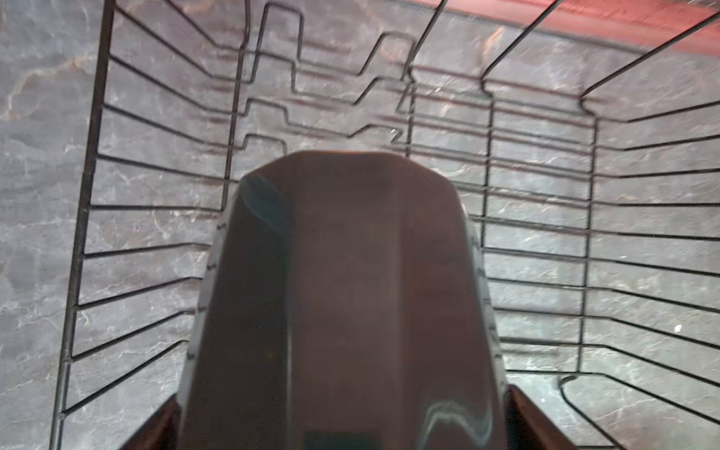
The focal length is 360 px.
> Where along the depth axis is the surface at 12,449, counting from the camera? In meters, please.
0.28 m
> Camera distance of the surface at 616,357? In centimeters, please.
39 cm
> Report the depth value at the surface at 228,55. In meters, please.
0.30 m
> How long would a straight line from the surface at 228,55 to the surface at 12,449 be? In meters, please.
0.34 m
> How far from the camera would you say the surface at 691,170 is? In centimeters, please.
40 cm
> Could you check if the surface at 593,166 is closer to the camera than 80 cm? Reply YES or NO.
YES
